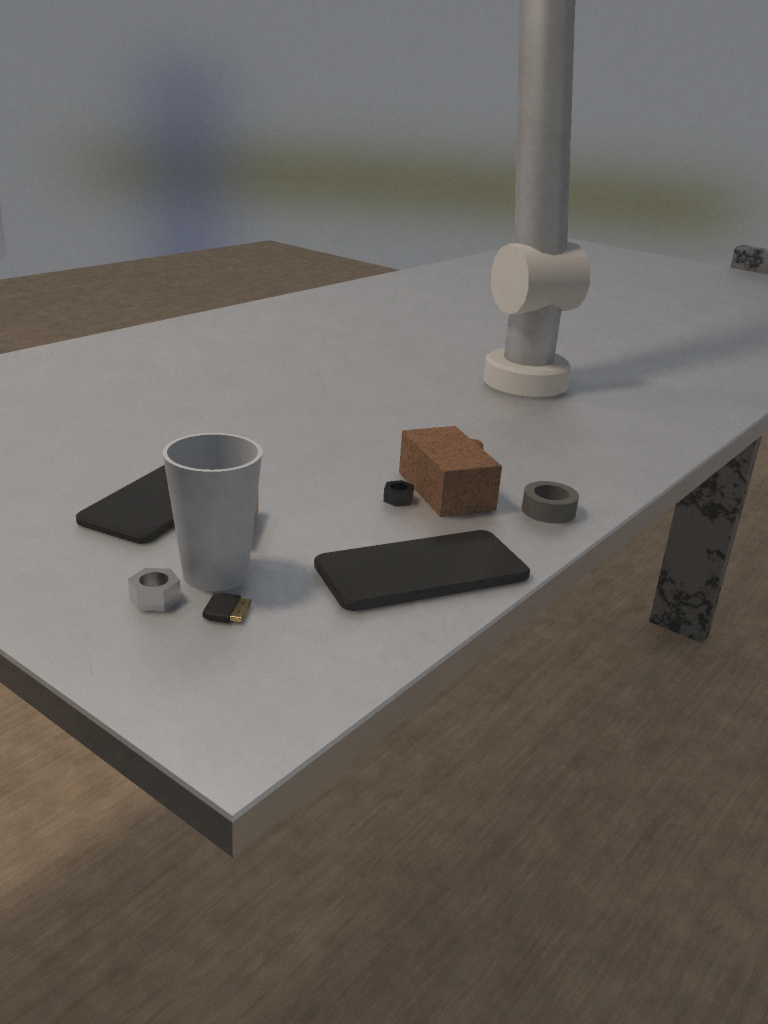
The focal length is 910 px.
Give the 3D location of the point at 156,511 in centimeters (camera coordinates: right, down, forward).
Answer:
(-19.2, 0.0, 77.1)

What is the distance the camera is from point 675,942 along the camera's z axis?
5.016 ft

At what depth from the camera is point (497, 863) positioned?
165.6 cm

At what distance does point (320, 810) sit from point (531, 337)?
3.459 feet

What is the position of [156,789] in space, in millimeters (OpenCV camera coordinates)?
(-131, 159, 524)

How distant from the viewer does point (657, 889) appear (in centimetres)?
162.6

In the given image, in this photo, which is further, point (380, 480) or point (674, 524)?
point (674, 524)

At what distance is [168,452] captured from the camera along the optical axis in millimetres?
656

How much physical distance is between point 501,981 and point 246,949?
40.9 centimetres

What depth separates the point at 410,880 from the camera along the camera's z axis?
5.281 ft

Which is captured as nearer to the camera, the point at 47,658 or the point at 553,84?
the point at 47,658

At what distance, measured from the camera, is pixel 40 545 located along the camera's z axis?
2.378 ft

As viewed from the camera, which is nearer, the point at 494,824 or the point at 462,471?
the point at 462,471

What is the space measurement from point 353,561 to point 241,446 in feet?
0.41

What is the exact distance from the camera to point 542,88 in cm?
101.3

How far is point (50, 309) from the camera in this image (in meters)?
4.75

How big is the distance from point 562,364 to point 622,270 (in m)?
0.84
